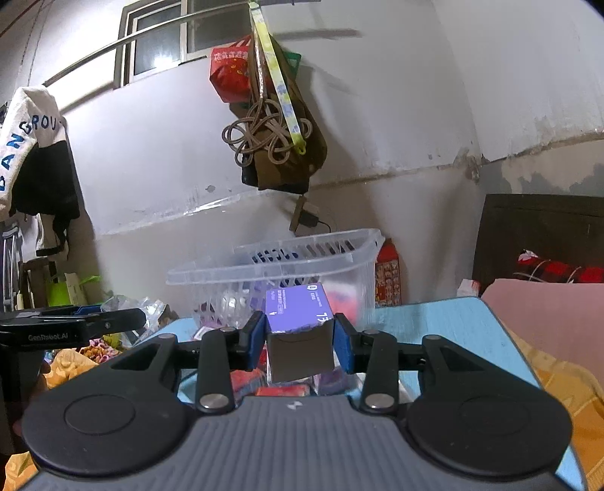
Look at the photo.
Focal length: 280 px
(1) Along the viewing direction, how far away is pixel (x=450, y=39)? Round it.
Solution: 0.95 meters
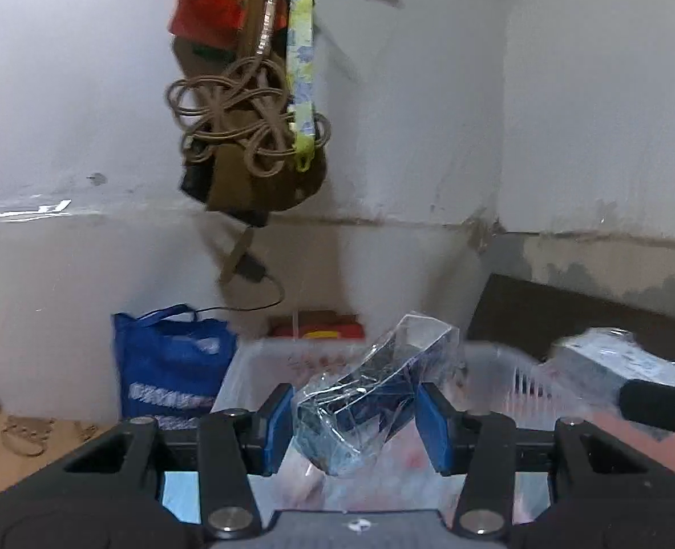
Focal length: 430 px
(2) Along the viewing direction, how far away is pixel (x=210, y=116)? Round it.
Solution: 0.70 meters
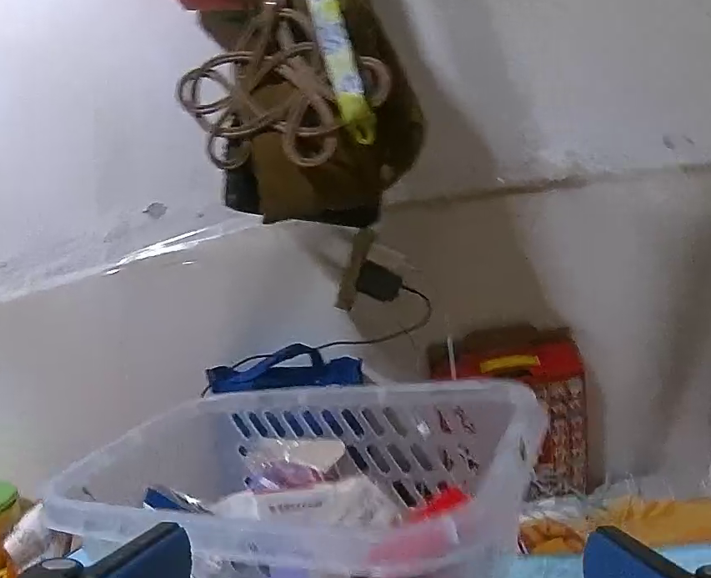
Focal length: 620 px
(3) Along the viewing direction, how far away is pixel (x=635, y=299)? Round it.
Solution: 1.06 meters
